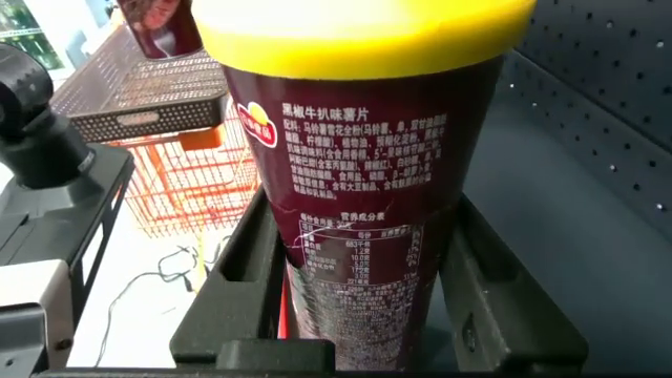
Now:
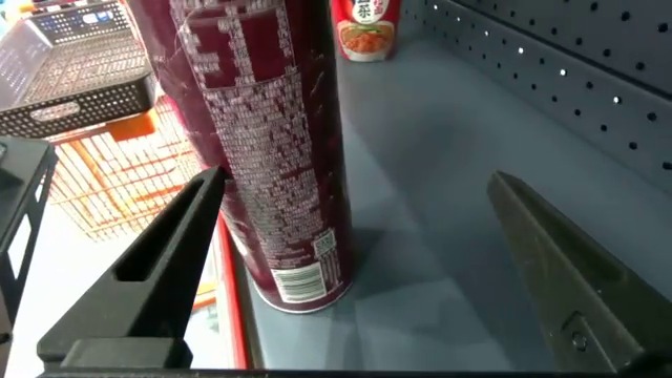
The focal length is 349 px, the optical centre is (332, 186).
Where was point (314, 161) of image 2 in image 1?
[405, 330]
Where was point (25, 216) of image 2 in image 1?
[100, 225]
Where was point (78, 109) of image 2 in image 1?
[157, 118]
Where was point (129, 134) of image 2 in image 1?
[197, 146]
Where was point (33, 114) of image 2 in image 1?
[119, 119]
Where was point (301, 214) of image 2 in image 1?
[376, 365]
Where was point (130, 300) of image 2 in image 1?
on the gripper
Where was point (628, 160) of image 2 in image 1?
out of view
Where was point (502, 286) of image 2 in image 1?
out of view
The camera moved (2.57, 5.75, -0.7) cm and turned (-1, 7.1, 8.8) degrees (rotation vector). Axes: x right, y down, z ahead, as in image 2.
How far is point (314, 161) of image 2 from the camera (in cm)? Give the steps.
Same point in image 1: (405, 330)
Lens distortion: small
Corrected for the turn = (405, 330) rotated by (1, -7.1, -8.8) degrees = (381, 311)
Parallax in y = 311 - 161 = 150 px
Pixels from centre = 311 - 186 = 125 px
Depth = (focal length × move down - pixels from centre × move ahead) / parallax = (349 × 5.75 - 125 × (-0.7)) / 150 = (2006.75 - (-87.5)) / 150 = 2094.25 / 150 = 14.0 cm
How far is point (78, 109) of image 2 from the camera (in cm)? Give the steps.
Same point in image 1: (157, 118)
Lens distortion: small
Corrected for the turn = (157, 118) rotated by (1, -7.1, -8.8) degrees = (89, 140)
Parallax in y = 140 - 109 = 31 px
Pixels from centre = 140 - 186 = -46 px
Depth = (focal length × move down - pixels from centre × move ahead) / parallax = (349 × 5.75 - (-46) × (-0.7)) / 31 = (2006.75 - 32.2) / 31 = 1974.55 / 31 = 63.7 cm
